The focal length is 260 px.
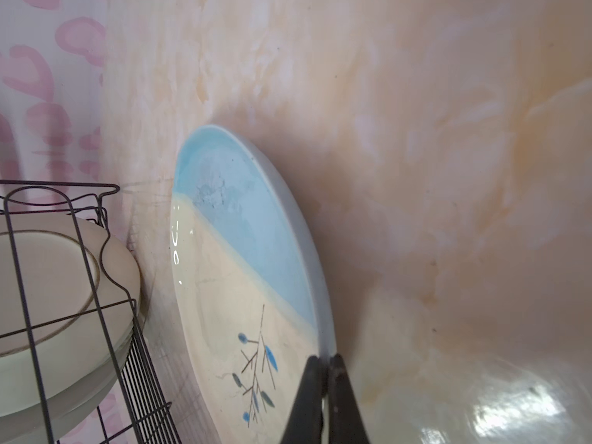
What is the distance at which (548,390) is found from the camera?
0.242ft

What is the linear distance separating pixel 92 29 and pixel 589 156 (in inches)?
20.52

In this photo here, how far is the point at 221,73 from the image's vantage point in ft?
0.594

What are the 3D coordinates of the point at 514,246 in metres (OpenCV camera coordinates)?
(0.070, 0.007, 0.076)

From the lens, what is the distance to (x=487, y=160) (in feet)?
0.259

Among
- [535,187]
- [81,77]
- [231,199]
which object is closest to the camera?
[535,187]

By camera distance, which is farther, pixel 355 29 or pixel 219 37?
pixel 219 37

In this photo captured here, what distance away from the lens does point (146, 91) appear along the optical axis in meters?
0.281

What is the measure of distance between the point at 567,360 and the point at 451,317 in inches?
1.30

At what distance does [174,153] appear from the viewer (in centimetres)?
25.2

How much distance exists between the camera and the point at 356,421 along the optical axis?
2.45 inches

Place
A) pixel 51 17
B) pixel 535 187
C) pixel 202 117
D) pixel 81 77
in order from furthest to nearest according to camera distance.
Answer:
1. pixel 81 77
2. pixel 51 17
3. pixel 202 117
4. pixel 535 187

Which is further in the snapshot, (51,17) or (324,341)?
(51,17)

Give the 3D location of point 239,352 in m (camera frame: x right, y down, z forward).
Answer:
(-0.041, 0.091, 0.198)

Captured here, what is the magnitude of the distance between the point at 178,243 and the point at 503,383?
0.241 meters

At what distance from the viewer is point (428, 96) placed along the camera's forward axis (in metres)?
0.089

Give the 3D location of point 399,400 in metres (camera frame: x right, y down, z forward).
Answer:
(0.047, 0.075, 0.111)

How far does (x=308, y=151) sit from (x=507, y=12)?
3.44 inches

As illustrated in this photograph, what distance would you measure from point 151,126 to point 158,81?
0.151 feet

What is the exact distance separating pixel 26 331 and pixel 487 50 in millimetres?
385

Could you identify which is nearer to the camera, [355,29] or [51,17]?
[355,29]

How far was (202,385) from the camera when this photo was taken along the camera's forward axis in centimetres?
24.5

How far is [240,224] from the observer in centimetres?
17.3
